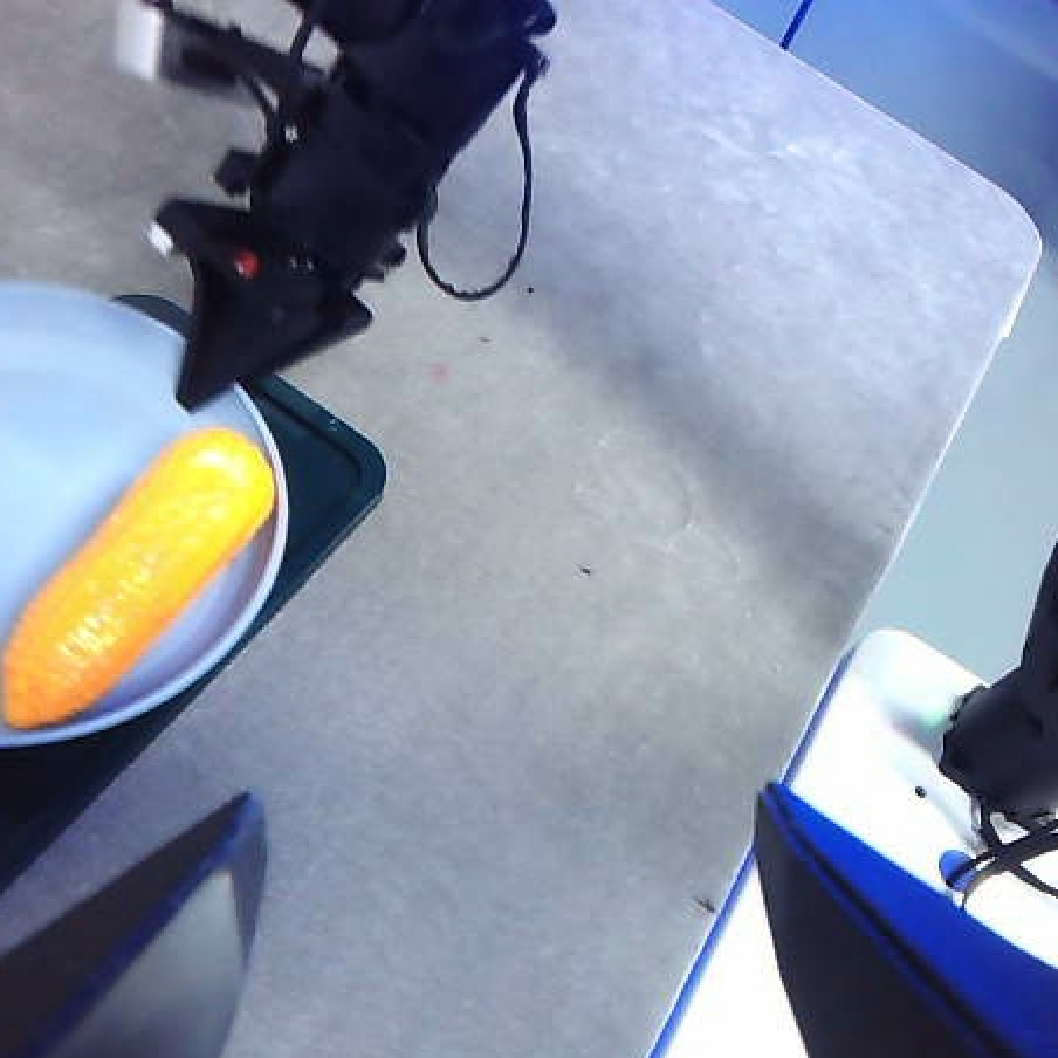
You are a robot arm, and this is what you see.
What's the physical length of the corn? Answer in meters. 0.141 metres
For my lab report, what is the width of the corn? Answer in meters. 0.043 metres
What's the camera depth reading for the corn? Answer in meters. 0.422 metres
